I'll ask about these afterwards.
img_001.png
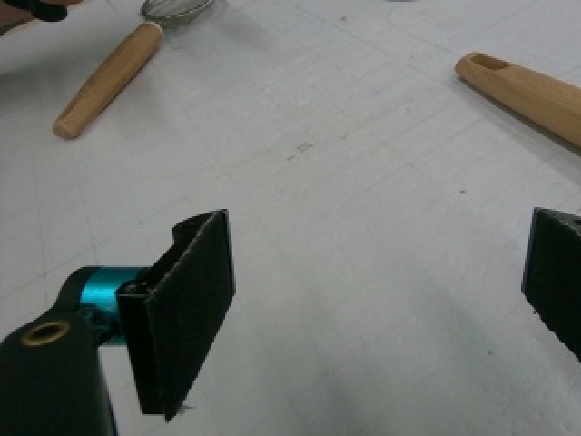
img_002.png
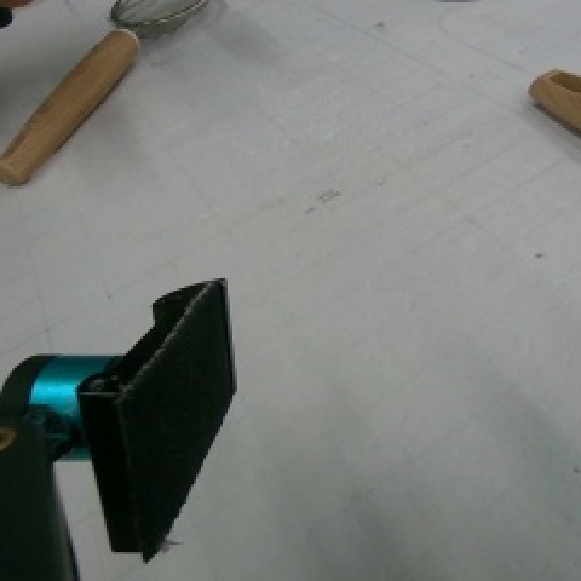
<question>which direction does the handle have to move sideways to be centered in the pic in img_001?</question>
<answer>Right.</answer>
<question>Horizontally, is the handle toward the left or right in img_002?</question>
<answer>Left.</answer>
